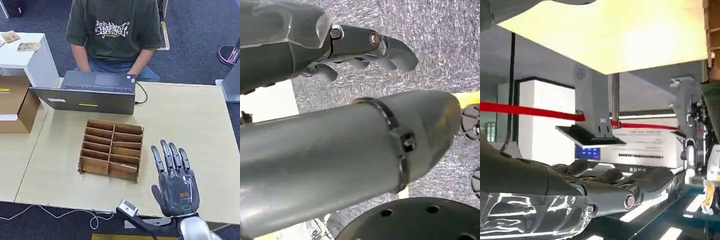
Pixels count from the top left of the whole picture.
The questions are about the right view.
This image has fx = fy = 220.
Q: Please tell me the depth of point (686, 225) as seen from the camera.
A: Somewhere near 3638 mm.
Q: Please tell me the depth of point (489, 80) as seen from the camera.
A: Somewhere near 3718 mm.
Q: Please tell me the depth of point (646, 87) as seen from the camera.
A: Somewhere near 4187 mm.
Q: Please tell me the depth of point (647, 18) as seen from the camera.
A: Somewhere near 391 mm.
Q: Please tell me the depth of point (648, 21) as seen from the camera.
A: Somewhere near 401 mm.
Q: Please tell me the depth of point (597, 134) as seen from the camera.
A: Somewhere near 1508 mm.
